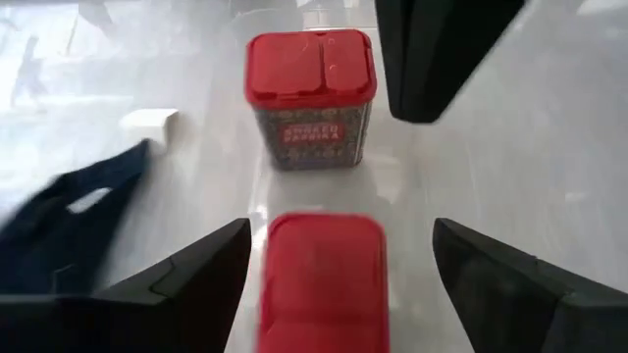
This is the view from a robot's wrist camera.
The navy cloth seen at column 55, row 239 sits eighteen centimetres from the gripper's fingertips.
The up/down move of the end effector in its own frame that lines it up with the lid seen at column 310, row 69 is five centimetres up.
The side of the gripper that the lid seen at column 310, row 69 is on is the left.
